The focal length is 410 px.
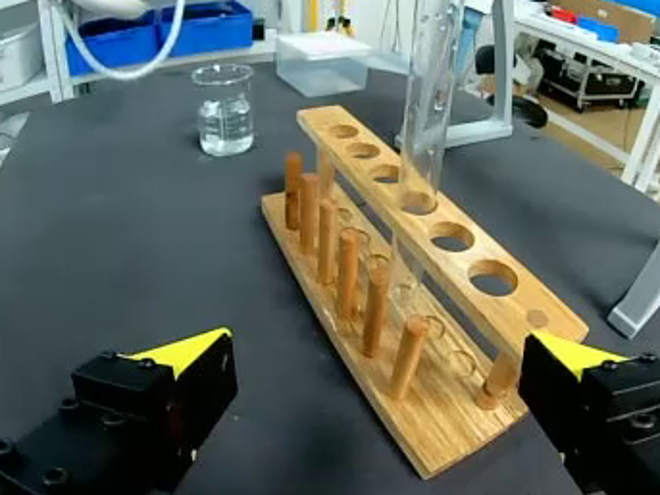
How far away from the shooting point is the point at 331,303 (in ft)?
0.80

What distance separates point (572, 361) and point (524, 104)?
1929mm

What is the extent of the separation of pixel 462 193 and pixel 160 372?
338mm

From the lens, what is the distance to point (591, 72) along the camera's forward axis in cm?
248.1

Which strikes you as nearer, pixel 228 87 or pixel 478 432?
pixel 478 432

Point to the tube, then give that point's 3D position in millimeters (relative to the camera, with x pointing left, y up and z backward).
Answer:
(430, 72), at (-40, 72, -152)

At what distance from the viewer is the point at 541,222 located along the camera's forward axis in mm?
327

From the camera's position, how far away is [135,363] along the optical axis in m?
0.07

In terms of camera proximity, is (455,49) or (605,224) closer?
(455,49)

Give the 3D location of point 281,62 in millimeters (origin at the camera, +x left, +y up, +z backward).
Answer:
(80, 282, -580)

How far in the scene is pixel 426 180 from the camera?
7.32 inches

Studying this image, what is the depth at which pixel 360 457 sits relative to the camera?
0.18 m

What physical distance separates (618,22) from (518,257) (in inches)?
126.97

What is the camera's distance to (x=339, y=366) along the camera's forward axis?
227 mm

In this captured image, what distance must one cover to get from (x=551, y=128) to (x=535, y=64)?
62.1cm

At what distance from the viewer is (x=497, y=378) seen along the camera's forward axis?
0.17 metres

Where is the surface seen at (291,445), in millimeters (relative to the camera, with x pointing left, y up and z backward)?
(22, -101, -189)

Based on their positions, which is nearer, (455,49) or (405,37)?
(455,49)
